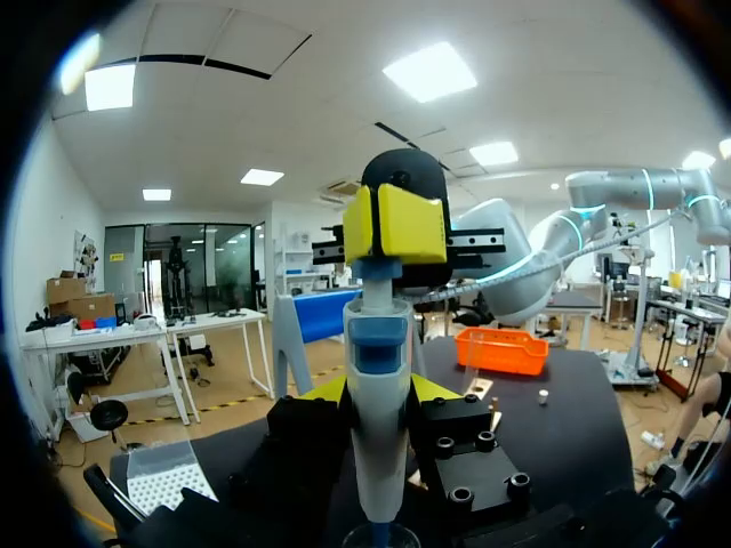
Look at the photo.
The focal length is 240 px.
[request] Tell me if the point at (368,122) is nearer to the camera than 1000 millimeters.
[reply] No
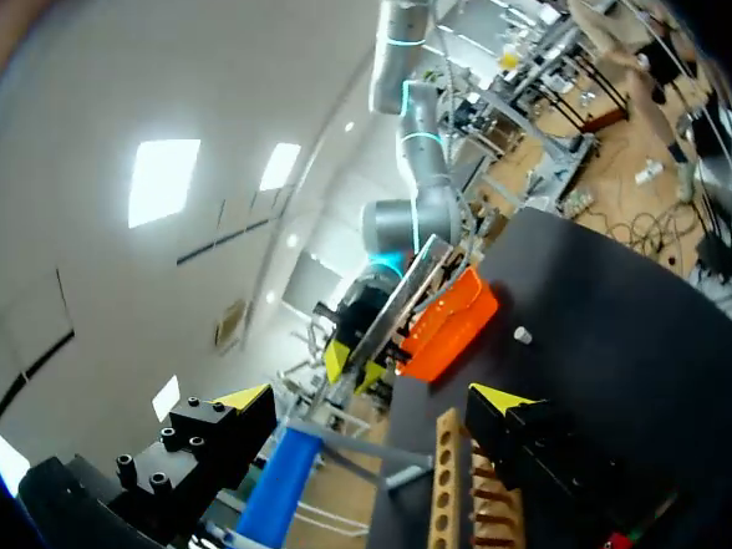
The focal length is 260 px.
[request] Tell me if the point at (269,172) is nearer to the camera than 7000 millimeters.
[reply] Yes
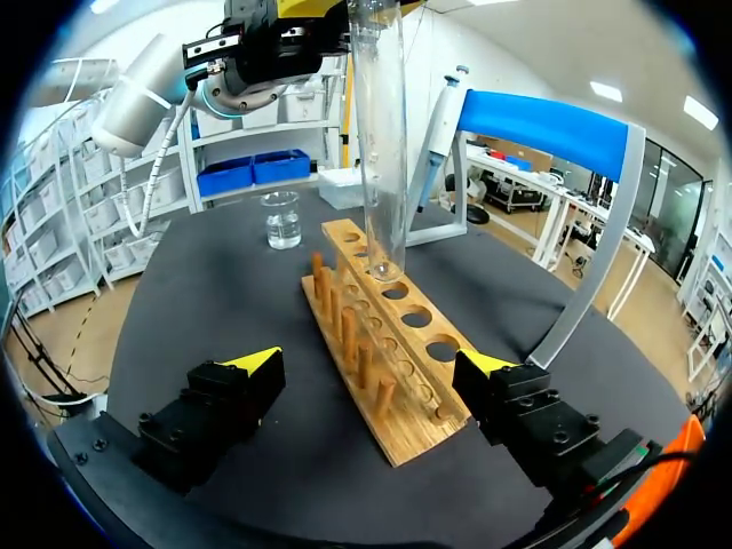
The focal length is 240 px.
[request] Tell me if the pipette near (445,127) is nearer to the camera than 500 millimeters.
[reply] Yes
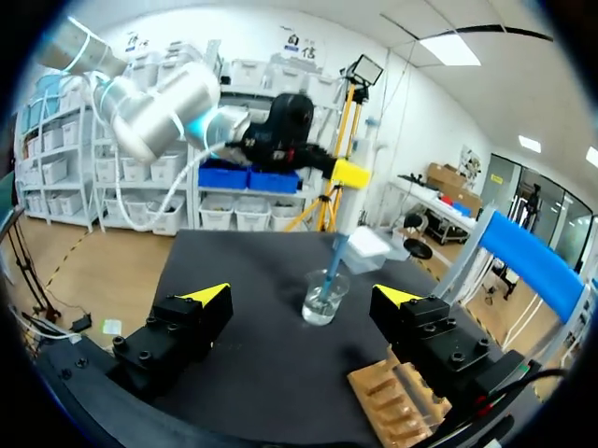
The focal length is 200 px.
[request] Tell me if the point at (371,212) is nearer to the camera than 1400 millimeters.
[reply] No
